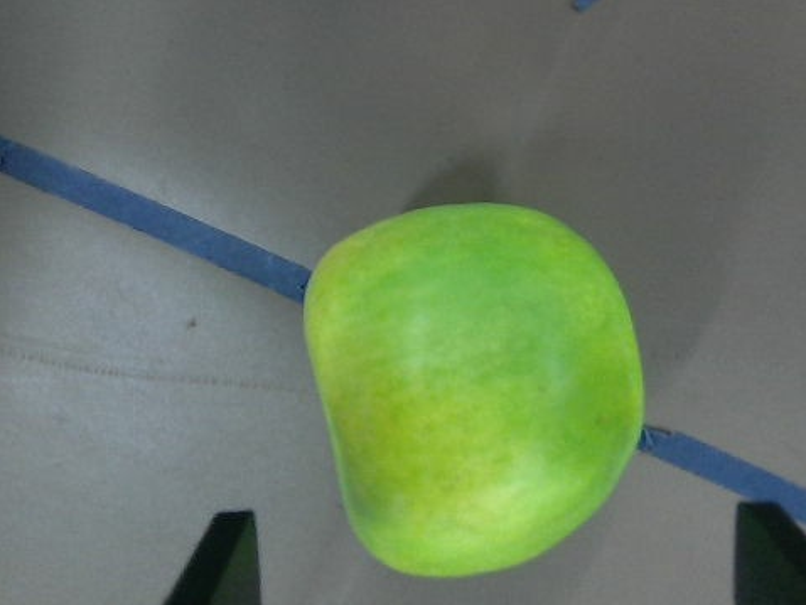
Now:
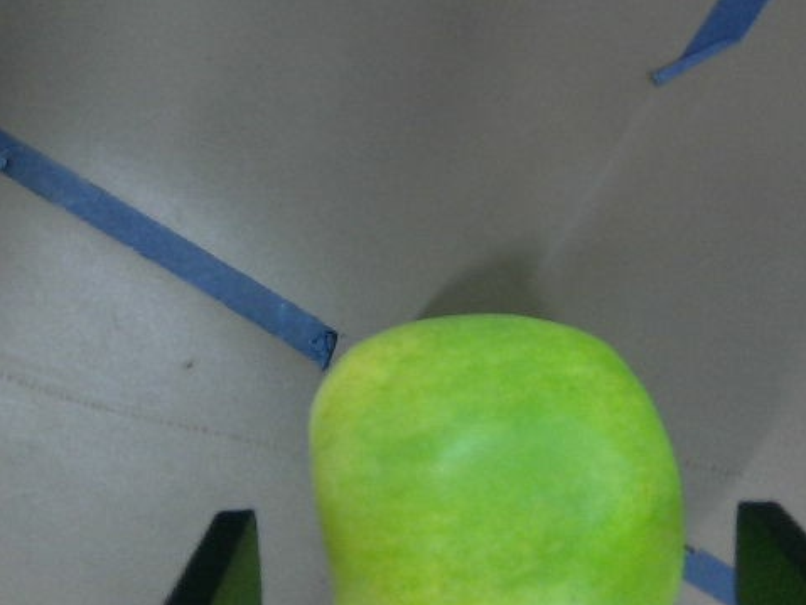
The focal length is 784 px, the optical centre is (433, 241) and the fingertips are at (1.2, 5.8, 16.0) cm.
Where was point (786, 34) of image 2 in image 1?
out of view
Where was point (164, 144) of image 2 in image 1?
[141, 124]
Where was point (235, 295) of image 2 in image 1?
[225, 255]
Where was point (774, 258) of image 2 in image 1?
[704, 155]
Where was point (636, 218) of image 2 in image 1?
[576, 133]
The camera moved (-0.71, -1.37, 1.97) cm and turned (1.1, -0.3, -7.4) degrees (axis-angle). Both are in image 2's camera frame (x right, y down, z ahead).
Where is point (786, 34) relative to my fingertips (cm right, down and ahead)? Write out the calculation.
Same point in image 1: out of view, so can't triangulate
Depth ≈ 18.4 cm
Right of the camera = (x − centre x) × depth ÷ focal length = (786 − 433) × 18.4 ÷ 784 = 8.3 cm
Down from the camera = (y − centre y) × depth ÷ focal length = (34 − 241) × 18.4 ÷ 784 = -4.9 cm
From the fingertips = (right, down, depth) − fingertips = (8.3, -4.9, 18.4) − (1.2, 5.8, 16.0) = (7.1, -10.7, 2.4) cm
Between the fingers? no
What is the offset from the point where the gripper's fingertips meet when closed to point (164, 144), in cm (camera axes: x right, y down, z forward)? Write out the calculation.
Same point in image 1: (141, 124)
Lens distortion: small
With the camera's turn undone = (141, 124) rotated by (-1.1, 0.3, 7.4) degrees = (163, 103)
Disparity in y = 103 − 144 = -41 px
Pixels from centre = 103 − 241 = -138 px
Depth = (focal length × move down − pixels from centre × move ahead) ÷ disparity = (784 × (-1.37) − (-138) × 1.97) ÷ (-41) = (-1074.08 − (-271.86)) ÷ (-41) = -802.22 ÷ (-41) = 19.6 cm
Right of the camera = (x − centre x) × depth ÷ focal length = (164 − 433) × 19.6 ÷ 784 = -6.7 cm
Down from the camera = (y − centre y) × depth ÷ focal length = (144 − 241) × 19.6 ÷ 784 = -2.4 cm
From the fingertips = (right, down, depth) − fingertips = (-6.7, -2.4, 19.6) − (1.2, 5.8, 16.0) = (-7.9, -8.2, 3.6) cm
Between the fingers? no
